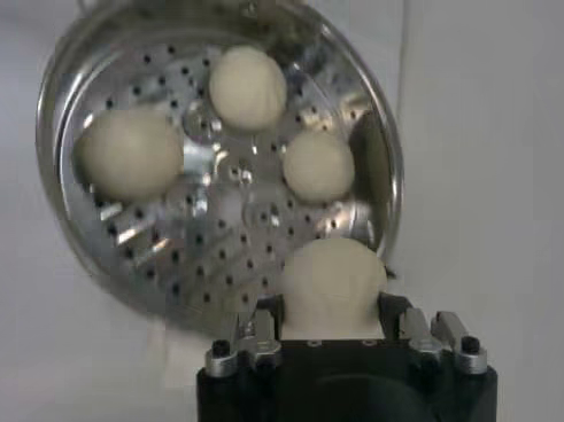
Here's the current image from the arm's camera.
If I'm looking through this camera, how far away is the spot at (x=501, y=139), in inches? Answer: 19.0
Where along the depth axis is the spot at (x=507, y=190), counting from the camera, in inches? Answer: 18.2
The spot at (x=232, y=373) or the spot at (x=93, y=84), farther from camera? Answer: spot at (x=93, y=84)
How much extra distance from the camera does the spot at (x=464, y=115) have compared with the spot at (x=561, y=335), in inches? Answer: 7.2
Work out how far the spot at (x=256, y=197) is from the camera's viewpoint. Give it in inches. Answer: 14.8
